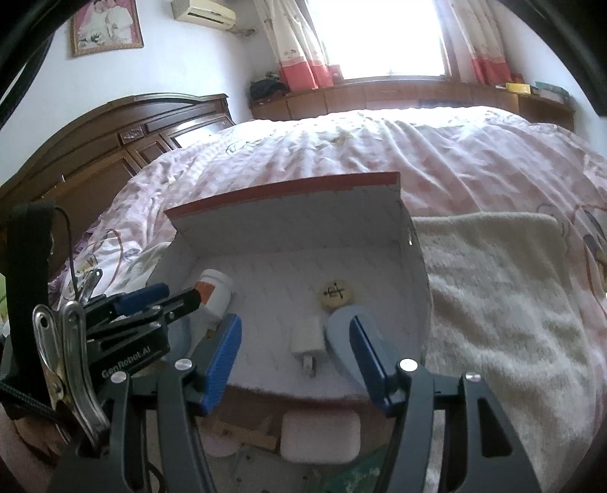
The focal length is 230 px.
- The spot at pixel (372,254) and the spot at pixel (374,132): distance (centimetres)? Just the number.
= 34.4
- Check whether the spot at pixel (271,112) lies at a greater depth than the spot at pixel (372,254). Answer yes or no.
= Yes.
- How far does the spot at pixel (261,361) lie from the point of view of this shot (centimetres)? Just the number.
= 18.8
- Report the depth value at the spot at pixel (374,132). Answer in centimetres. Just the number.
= 42.5
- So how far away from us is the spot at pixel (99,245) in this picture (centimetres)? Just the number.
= 44.5
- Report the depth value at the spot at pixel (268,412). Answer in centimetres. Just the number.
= 15.6
